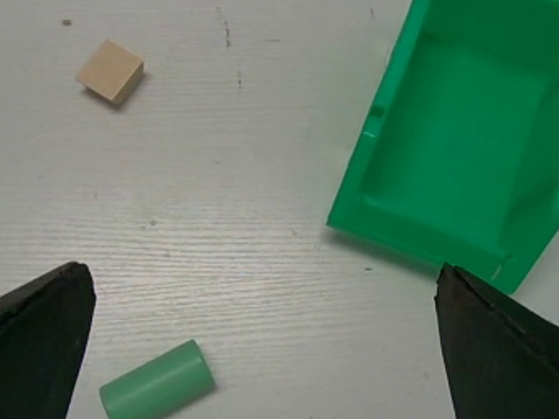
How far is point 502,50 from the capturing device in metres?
0.442

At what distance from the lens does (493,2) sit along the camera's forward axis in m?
0.404

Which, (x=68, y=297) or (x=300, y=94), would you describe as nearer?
(x=68, y=297)

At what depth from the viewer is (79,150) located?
0.425 metres

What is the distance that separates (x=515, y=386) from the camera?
0.098 m

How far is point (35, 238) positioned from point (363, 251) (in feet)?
0.682

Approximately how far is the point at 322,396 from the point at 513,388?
303 mm

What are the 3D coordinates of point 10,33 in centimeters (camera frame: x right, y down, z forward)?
(-18.5, -12.1, 44.6)

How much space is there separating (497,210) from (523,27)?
12.0 centimetres

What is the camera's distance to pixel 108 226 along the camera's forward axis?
1.352 ft

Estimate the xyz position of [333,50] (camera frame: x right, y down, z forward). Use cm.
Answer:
(3.9, -11.3, 45.6)

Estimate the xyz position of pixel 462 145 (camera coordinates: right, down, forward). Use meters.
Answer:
(0.125, -0.043, 0.438)

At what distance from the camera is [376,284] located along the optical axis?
1.348ft

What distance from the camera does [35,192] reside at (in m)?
0.416

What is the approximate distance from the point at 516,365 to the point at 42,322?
8.4cm

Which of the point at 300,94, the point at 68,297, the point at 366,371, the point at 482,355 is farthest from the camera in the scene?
the point at 300,94

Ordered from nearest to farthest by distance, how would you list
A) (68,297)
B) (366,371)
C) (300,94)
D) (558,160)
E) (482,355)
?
1. (482,355)
2. (68,297)
3. (558,160)
4. (366,371)
5. (300,94)

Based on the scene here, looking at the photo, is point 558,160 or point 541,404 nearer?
point 541,404

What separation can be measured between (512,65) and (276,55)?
0.545 feet

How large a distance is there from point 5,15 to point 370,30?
0.840ft

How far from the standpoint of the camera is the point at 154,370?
0.365 metres

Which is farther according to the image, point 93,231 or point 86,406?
point 93,231

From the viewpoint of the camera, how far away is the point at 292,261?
1.352ft
